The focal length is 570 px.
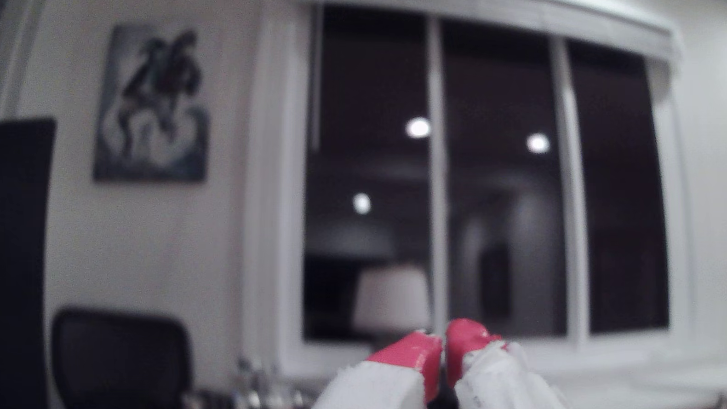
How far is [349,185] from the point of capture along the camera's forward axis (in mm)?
1045

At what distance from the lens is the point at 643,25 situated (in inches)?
48.98

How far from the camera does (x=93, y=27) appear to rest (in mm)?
975

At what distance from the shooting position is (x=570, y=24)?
46.76 inches

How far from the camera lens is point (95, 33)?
974 millimetres

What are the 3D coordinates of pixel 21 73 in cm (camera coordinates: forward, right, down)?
(88.0, -68.5, -26.5)

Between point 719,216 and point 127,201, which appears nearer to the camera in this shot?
point 127,201

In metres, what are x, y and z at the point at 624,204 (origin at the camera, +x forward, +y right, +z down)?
(1.159, 0.579, -0.005)

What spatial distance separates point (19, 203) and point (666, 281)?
1263 mm

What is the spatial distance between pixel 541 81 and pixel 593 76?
0.146 metres

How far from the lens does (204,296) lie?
3.093 ft

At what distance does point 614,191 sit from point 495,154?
30.0 centimetres

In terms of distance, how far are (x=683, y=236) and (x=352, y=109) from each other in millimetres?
827

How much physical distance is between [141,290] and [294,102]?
0.441m

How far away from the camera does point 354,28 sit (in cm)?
110.6

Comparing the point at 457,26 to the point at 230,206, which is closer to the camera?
the point at 230,206

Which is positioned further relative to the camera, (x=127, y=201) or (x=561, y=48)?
(x=561, y=48)

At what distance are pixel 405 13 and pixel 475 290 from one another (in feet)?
1.930

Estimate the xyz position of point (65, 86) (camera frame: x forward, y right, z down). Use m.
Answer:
(0.945, -0.596, -0.238)

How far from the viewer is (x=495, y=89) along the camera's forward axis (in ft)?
3.766

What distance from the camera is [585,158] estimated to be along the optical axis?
1157 mm
